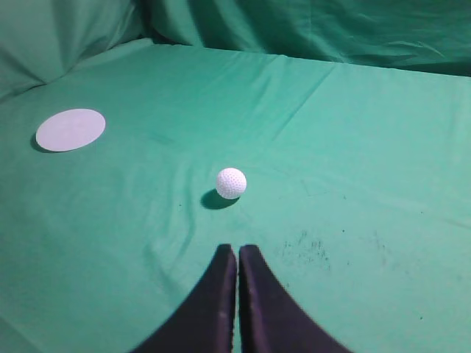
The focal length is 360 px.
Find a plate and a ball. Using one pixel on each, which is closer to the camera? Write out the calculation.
Plate: at (71, 130), depth ~ 65.8 cm
Ball: at (229, 183), depth ~ 44.1 cm
Comparison: 44.1 < 65.8
Closer: ball
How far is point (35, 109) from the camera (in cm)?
76.5
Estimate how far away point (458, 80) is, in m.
0.622
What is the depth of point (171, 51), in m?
0.940
